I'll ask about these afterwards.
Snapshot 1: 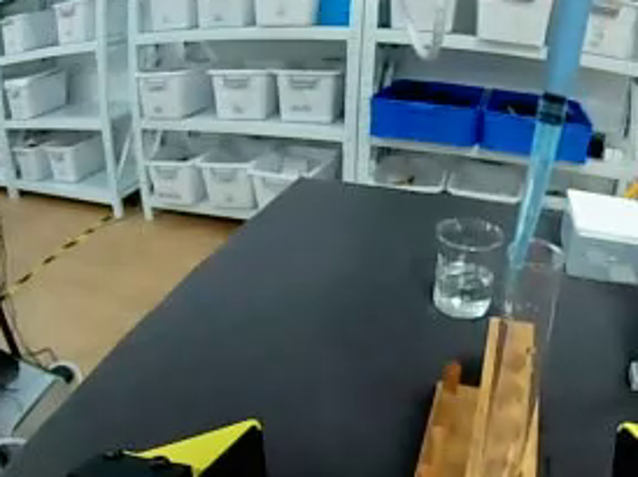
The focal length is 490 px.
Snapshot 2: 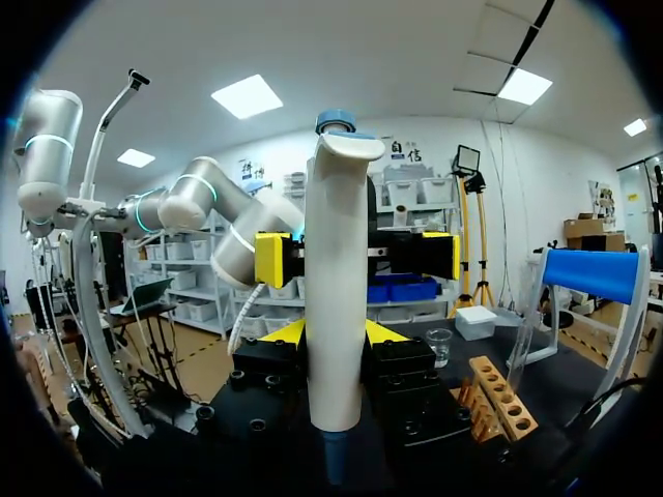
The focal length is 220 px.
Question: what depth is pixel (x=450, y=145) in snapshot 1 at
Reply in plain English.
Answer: I'd say 5.8 feet.

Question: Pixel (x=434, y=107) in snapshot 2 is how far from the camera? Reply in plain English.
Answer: It's 6.8 feet away.

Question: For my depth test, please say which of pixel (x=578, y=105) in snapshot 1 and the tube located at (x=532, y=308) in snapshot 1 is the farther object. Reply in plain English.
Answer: That's pixel (x=578, y=105) in snapshot 1.

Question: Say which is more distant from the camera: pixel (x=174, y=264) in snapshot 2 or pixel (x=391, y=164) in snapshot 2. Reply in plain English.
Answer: Pixel (x=174, y=264) in snapshot 2, it's more distant.

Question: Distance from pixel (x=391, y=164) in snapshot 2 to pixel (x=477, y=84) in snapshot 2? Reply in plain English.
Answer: Straight line: 4.7 feet.

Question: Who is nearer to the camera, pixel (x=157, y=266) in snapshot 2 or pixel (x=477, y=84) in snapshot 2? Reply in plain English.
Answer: It looks like pixel (x=477, y=84) in snapshot 2 is nearer.

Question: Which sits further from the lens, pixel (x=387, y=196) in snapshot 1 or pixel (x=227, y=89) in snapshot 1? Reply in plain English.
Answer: I'd go with pixel (x=227, y=89) in snapshot 1.

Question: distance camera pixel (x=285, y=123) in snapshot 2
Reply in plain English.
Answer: That's 8.1 feet.

